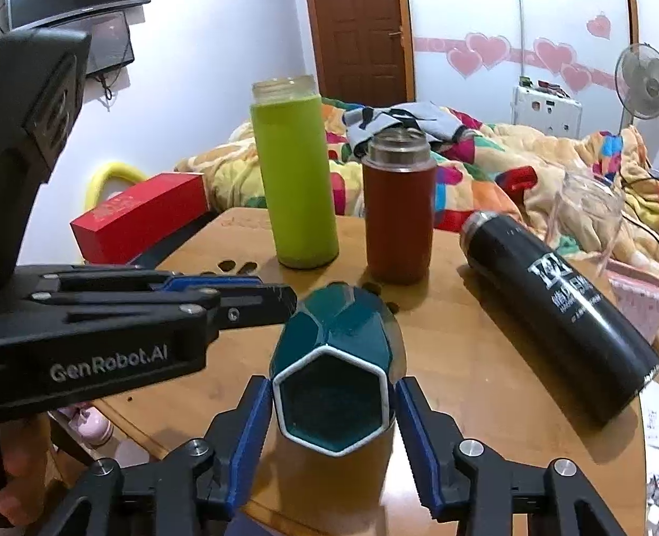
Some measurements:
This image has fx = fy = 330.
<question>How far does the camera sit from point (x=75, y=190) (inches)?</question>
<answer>Roughly 39.9 in from the viewpoint.</answer>
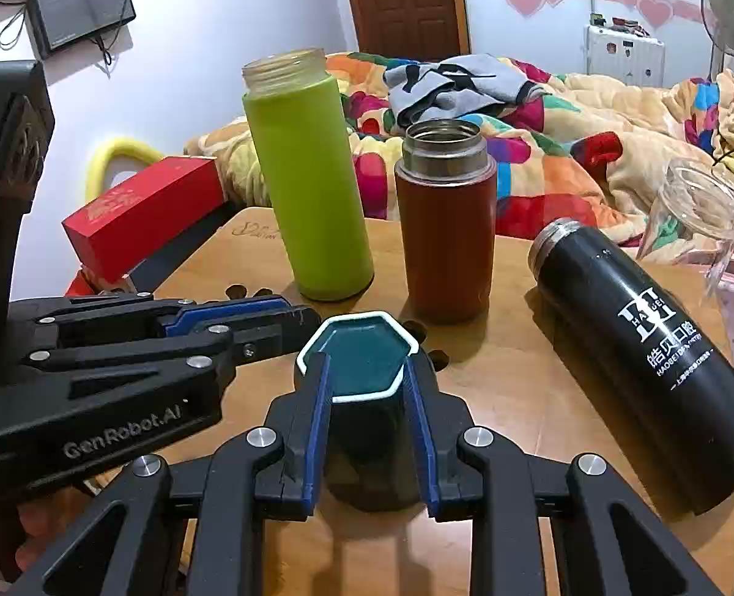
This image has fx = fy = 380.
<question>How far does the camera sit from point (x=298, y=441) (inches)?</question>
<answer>Roughly 3.3 in from the viewpoint.</answer>
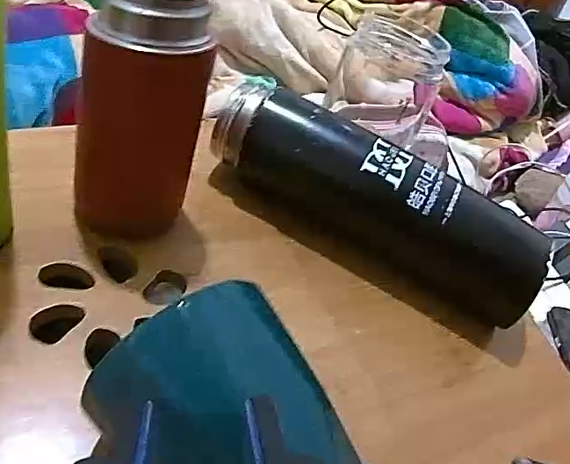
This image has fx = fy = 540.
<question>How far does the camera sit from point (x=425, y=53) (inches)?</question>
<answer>Roughly 12.7 in from the viewpoint.</answer>
